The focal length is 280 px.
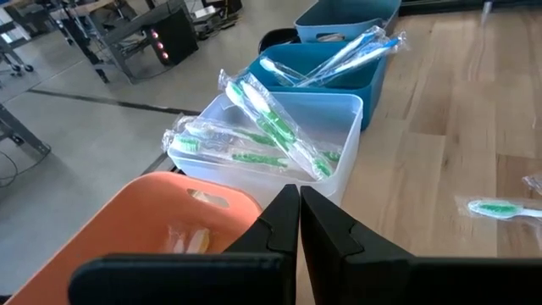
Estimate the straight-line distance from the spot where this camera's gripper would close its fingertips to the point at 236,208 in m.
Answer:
0.12

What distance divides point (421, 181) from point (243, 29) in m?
4.09

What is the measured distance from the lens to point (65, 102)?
3.42 metres

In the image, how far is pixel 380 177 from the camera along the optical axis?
0.933 feet

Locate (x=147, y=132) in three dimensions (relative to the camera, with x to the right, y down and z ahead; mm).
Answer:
(-1084, -191, 2373)

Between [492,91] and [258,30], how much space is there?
12.284 feet

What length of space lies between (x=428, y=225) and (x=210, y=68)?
10.422ft

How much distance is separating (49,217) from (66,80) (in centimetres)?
312.2

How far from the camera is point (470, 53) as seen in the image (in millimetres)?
411

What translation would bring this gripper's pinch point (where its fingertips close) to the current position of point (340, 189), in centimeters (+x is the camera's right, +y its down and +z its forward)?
(5.4, 1.3, 14.7)

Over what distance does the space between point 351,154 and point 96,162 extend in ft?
8.12

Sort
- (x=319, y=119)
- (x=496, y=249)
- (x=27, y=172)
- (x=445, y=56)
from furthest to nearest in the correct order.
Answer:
(x=27, y=172) → (x=445, y=56) → (x=319, y=119) → (x=496, y=249)

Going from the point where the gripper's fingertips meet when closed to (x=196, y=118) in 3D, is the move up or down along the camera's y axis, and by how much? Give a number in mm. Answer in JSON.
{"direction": "up", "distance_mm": 61}

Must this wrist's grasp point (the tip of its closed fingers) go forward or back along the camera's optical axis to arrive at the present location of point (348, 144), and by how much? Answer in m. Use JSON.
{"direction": "forward", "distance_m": 0.127}

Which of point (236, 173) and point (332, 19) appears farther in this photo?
point (332, 19)

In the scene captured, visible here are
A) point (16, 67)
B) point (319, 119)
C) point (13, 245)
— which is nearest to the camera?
point (319, 119)

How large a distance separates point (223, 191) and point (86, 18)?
12.501 ft

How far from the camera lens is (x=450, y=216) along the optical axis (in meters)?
0.23

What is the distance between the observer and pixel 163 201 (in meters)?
0.26

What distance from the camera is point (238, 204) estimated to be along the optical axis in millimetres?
216

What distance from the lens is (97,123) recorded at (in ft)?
9.09

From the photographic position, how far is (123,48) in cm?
354.7

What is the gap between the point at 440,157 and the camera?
0.28 meters

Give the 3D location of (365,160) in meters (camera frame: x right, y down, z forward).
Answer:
(0.104, 0.007, 0.306)

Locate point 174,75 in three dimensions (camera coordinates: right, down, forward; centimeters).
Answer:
(-116.3, -92.9, 322.4)

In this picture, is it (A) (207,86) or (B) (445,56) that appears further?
(A) (207,86)

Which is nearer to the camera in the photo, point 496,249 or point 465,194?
point 496,249
